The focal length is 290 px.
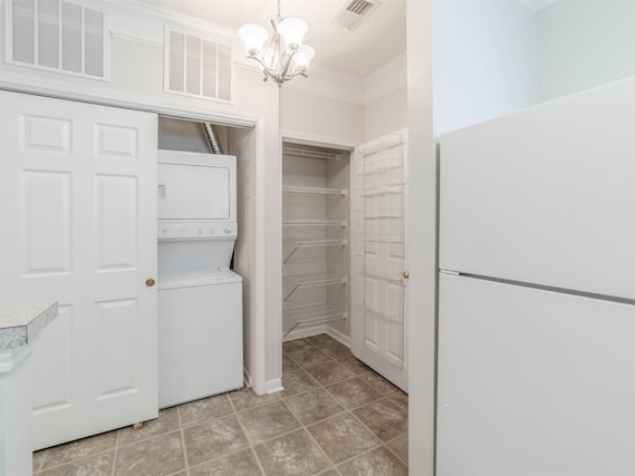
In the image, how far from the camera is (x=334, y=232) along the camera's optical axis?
3576mm

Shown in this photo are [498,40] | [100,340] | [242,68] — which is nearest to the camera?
[498,40]

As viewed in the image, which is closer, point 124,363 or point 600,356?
point 600,356

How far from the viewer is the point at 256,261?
232 cm

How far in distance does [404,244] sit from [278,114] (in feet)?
4.77

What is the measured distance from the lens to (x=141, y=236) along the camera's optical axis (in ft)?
6.39

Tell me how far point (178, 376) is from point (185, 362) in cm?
10

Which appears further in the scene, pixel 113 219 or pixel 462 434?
pixel 113 219

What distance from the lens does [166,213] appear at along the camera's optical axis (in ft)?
7.58

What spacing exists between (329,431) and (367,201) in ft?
6.09

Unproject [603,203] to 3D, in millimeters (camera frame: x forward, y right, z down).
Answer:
(737, 712, -86)

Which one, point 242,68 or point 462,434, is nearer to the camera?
point 462,434

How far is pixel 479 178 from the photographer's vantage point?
1.01m

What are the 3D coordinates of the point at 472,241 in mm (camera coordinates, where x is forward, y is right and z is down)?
(1042, 548, 12)

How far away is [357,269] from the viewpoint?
291 cm

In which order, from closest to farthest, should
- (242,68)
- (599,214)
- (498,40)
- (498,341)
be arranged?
(599,214) → (498,341) → (498,40) → (242,68)

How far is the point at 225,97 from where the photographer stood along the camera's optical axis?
7.09 feet

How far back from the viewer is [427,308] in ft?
4.02

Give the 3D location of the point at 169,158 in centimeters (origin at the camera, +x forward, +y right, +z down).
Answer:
(230, -117, -62)

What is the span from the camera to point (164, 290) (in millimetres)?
2116

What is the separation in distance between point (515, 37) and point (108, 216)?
8.29 ft

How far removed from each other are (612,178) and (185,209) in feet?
7.99

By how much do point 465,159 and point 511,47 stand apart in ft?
3.01
